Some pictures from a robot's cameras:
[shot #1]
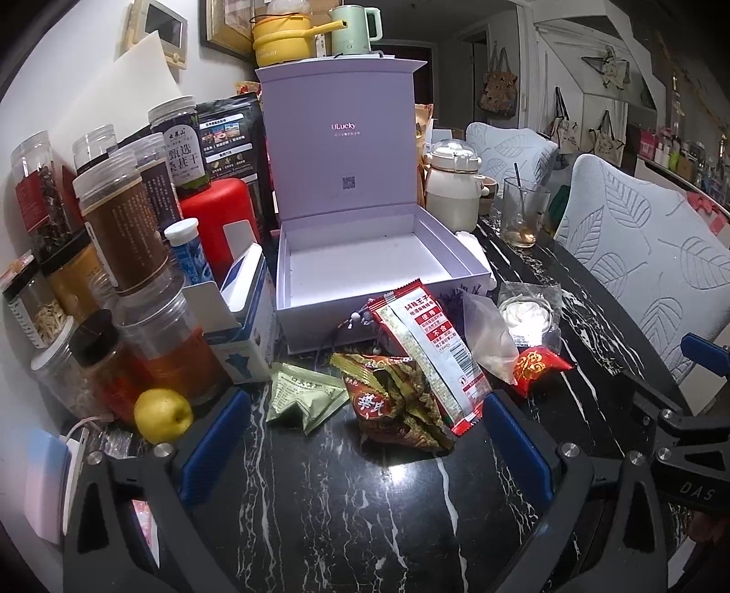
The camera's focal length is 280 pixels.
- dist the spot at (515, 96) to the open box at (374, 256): 83.3 inches
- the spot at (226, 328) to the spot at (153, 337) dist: 2.5 inches
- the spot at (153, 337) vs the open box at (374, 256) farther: the open box at (374, 256)
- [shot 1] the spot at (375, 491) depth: 6.8 inches
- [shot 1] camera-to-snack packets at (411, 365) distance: 7.0 inches
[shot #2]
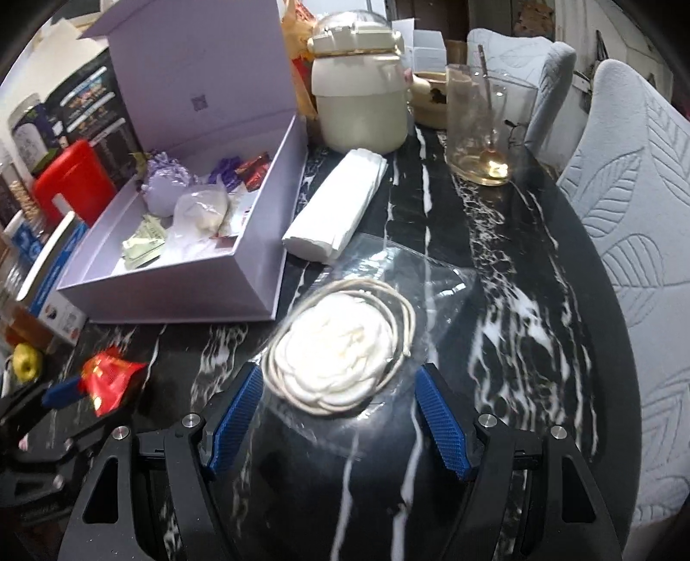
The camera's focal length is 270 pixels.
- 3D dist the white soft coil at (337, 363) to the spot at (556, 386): 5.1 inches
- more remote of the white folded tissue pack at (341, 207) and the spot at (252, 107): the spot at (252, 107)
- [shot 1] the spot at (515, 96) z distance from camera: 55.3 inches
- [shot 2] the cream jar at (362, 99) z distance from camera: 7.6 inches
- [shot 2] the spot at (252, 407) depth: 4.0 inches
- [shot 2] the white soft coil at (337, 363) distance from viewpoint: 4.7 inches
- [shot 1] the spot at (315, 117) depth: 12.7 inches
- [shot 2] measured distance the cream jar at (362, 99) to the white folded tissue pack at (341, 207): 4.6 inches
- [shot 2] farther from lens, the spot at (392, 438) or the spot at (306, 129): the spot at (306, 129)
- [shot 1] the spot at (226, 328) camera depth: 8.0 inches
